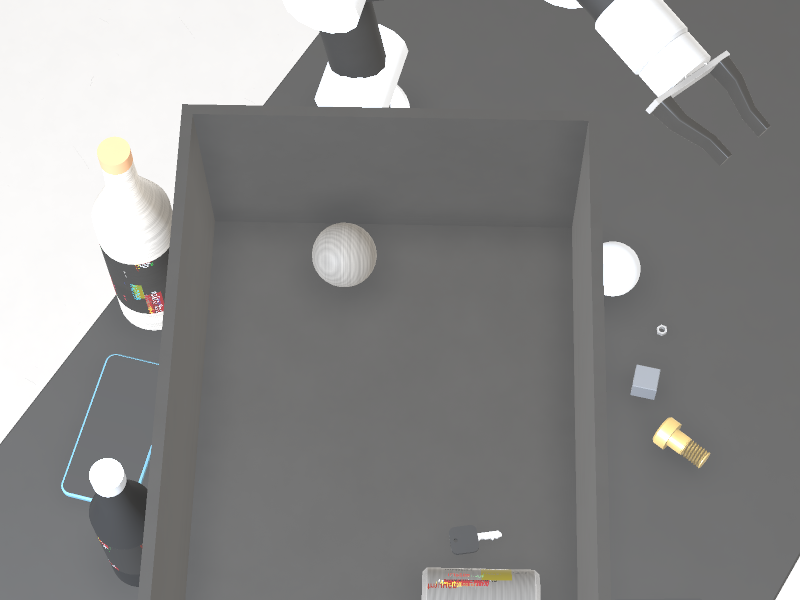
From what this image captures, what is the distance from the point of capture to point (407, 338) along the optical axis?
1.925 meters

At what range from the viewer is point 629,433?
1880 millimetres

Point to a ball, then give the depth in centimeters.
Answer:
(619, 268), 190.1 centimeters

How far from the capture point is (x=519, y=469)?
6.107ft

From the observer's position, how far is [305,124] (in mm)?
1803

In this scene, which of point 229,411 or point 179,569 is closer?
point 179,569

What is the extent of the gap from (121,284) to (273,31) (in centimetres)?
109.1

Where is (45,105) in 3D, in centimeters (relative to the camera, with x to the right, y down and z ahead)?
(-53.3, -29.2, 281.1)

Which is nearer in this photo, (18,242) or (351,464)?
(351,464)

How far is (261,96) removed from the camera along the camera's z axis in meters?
2.814

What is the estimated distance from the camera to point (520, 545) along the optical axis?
1827 mm

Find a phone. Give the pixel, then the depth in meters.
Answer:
(115, 424), 1.881 meters

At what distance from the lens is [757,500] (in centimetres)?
184.8

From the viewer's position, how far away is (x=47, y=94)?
9.250 feet

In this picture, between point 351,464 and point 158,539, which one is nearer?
point 158,539

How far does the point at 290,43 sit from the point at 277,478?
1147 mm

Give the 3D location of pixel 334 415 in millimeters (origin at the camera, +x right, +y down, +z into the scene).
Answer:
(-66, 117, 1888)

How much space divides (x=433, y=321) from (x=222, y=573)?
34.0 cm

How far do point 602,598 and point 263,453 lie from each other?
0.435 metres
